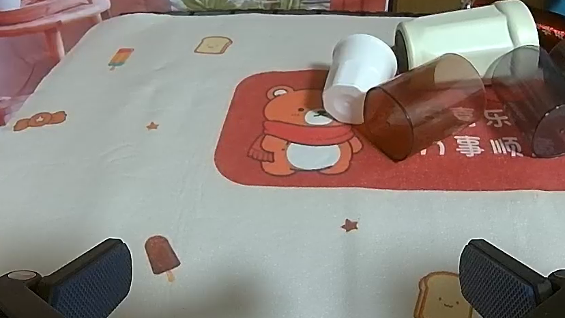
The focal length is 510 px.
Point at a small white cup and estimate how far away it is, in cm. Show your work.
Position in the image: (356, 76)
Edge pixels: (327, 113), (380, 39)
Apparent size = √((380 - 327)² + (113 - 39)²) = 91 px
True size ≈ 8.4 cm
Depth = focal length · true size / apparent size = 510 · 8.4 / 91 = 47.1 cm
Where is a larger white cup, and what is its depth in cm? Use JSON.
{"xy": [469, 35], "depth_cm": 45.7}
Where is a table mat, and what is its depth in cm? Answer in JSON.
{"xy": [182, 210], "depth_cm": 37.9}
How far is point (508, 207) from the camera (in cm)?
37.0
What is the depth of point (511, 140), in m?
0.434
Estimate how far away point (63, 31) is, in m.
0.815
